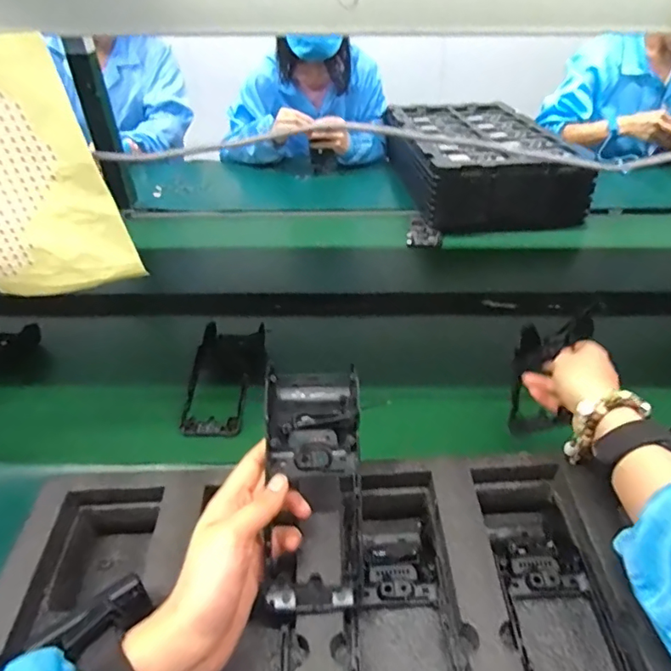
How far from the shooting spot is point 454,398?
0.644 m

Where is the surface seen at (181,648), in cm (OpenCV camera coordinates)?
(-8.8, 17.9, 30.2)

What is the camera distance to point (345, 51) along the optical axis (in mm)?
1141

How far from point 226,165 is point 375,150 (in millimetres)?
392

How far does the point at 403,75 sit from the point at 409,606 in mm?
2027

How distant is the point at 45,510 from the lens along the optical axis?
42.8 centimetres

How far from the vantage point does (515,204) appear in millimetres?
974

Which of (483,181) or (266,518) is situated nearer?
(266,518)

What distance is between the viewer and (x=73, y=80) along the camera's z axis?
0.905 metres

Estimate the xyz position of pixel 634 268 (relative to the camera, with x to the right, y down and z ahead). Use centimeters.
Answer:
(58.6, -13.1, 96.2)

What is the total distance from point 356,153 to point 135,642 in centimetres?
113.1

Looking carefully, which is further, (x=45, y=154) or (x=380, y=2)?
(x=45, y=154)

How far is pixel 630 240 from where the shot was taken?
0.967 metres

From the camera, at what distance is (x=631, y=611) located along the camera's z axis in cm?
36.0

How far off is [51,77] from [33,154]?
5.6 centimetres

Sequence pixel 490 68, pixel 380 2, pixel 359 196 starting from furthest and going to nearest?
pixel 490 68, pixel 359 196, pixel 380 2

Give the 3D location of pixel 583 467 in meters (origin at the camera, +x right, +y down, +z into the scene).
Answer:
(0.219, 0.116, 0.444)

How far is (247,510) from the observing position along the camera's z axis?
347 mm

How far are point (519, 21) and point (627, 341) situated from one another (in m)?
0.658

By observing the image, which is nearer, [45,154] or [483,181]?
[45,154]

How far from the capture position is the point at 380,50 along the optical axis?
191.0cm

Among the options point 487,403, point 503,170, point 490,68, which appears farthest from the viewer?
point 490,68

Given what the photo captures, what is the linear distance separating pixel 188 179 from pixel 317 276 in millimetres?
438
